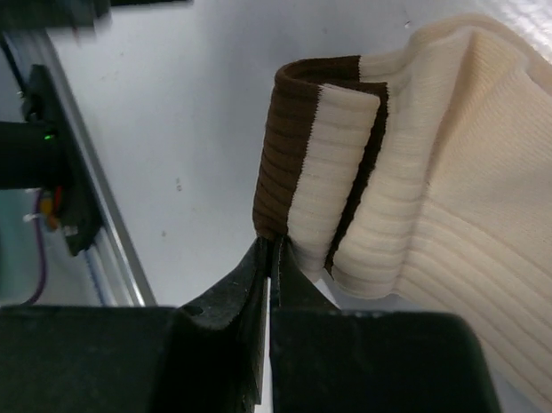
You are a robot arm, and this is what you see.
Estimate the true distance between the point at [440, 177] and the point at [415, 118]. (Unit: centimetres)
Approximately 2.3 centimetres.
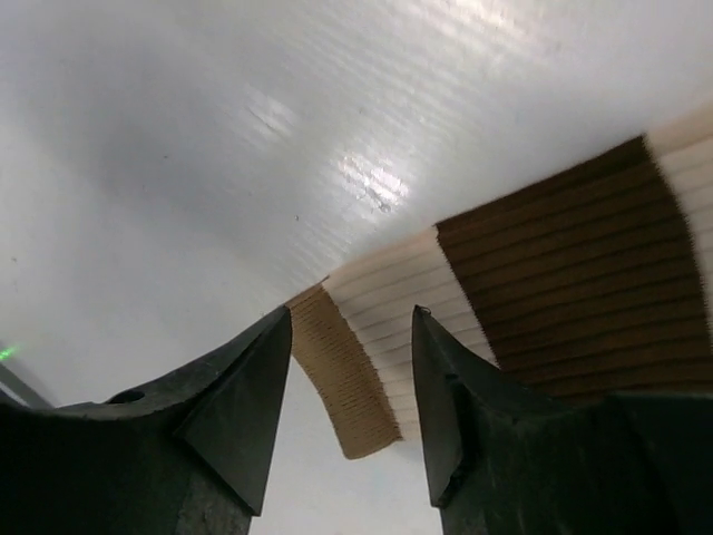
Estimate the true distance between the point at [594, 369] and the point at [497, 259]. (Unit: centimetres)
Approximately 4.9 centimetres.
